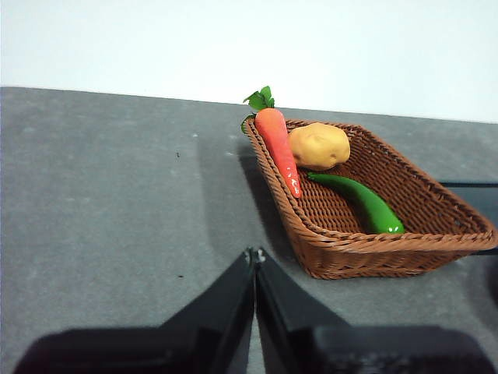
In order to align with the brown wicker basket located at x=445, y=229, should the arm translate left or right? Right.
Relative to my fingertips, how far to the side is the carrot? Right 2.0 cm.
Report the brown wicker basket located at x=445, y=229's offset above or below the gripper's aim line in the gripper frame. Down 9.3 cm.
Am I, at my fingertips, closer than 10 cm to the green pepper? No.
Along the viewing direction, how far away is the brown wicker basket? 35.7 cm.
